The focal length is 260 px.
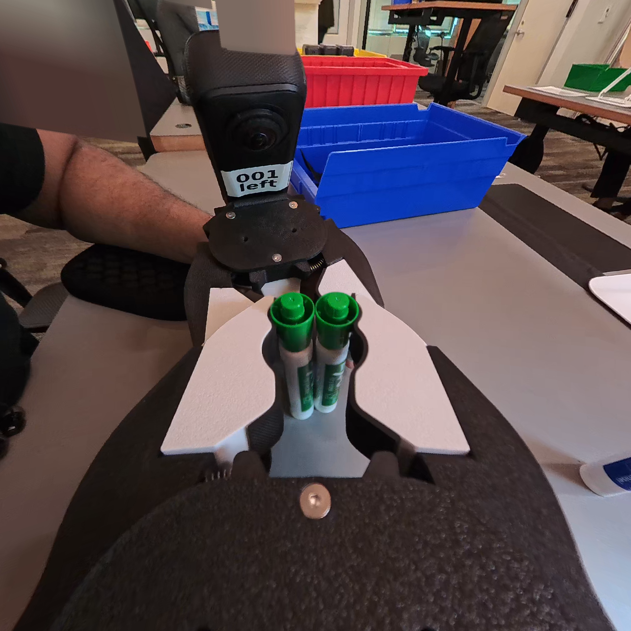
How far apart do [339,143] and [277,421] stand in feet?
1.710

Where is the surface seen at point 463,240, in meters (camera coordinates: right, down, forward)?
(0.204, -0.103, 0.365)

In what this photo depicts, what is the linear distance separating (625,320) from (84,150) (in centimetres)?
59.1

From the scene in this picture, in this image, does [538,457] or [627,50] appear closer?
[538,457]

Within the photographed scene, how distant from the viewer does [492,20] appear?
241.7 centimetres

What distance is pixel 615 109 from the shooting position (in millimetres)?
1208

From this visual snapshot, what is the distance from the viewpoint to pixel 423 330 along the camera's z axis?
25.7cm

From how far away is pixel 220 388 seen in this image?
77mm

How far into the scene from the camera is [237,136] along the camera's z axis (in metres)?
0.113

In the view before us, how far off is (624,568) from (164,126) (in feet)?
2.959

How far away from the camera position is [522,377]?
223 mm

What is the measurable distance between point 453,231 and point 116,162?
427 mm

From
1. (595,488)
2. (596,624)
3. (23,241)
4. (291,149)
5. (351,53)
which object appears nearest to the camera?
(596,624)

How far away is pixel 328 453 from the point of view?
181 mm

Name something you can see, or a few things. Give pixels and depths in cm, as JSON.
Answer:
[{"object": "grey table", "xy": [478, 307], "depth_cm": 27.9}]

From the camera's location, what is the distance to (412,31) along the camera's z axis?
9.470 ft

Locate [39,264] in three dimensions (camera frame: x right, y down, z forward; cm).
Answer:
(-156.7, -28.8, 150.3)

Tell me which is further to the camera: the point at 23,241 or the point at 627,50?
the point at 23,241
